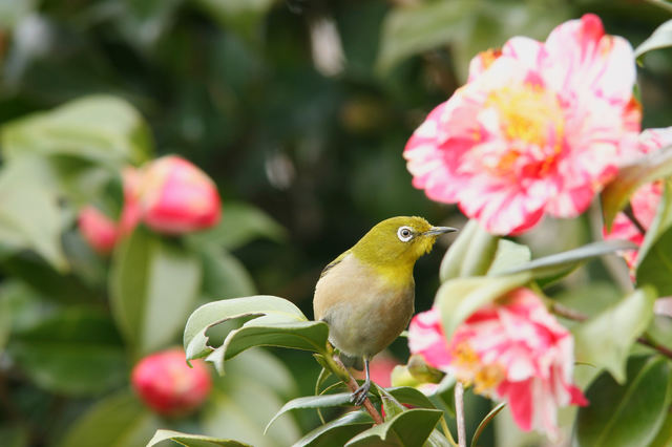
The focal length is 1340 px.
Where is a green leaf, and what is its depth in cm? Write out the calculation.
Location: (567, 260)
Edges: (501, 274), (631, 242)
Apparent size = sqrt((631 - 501)**2 + (274 - 242)**2) = 134 px
Real size ~ 5.0 cm
Depth = focal length * real size / apparent size = 1340 * 5.0 / 134 = 50.0 cm
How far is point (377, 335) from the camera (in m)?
0.64
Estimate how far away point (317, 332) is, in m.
0.54
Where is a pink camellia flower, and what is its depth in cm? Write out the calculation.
Location: (532, 128)
Edges: (429, 197), (633, 59)
Apparent size = sqrt((633 - 429)**2 + (197 - 59)**2) = 246 px
Real size ~ 9.5 cm
Depth = focal length * real size / apparent size = 1340 * 9.5 / 246 = 51.7 cm
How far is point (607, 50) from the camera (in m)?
0.51
